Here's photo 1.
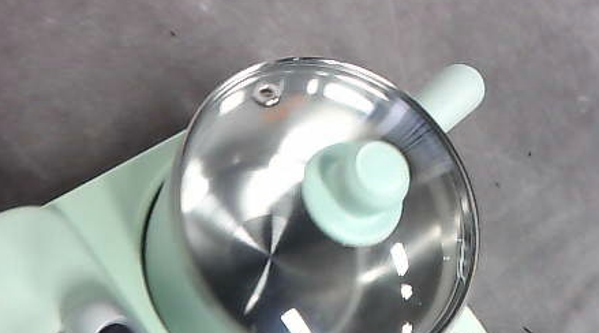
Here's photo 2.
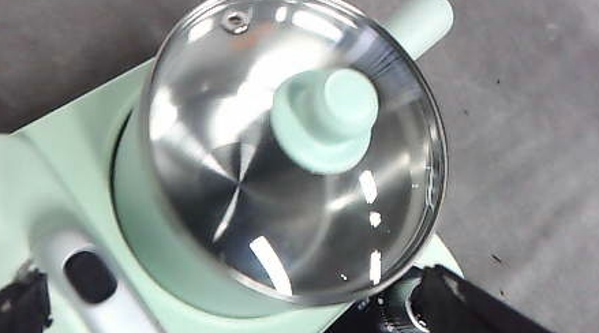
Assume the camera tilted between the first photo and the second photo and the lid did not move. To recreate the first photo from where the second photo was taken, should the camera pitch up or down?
up
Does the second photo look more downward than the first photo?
yes
